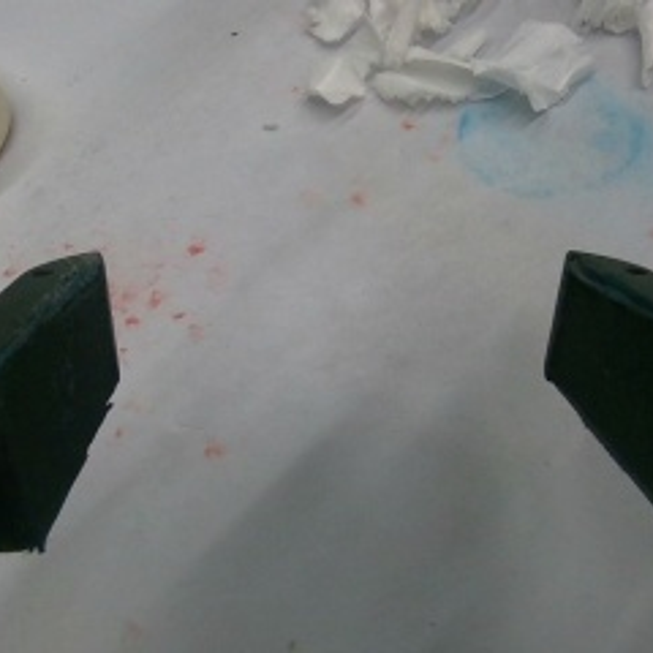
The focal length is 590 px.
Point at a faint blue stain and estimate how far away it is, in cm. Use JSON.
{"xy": [556, 153], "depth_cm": 14.8}
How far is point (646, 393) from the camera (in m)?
0.077
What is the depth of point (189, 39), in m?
0.214
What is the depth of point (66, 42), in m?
0.234
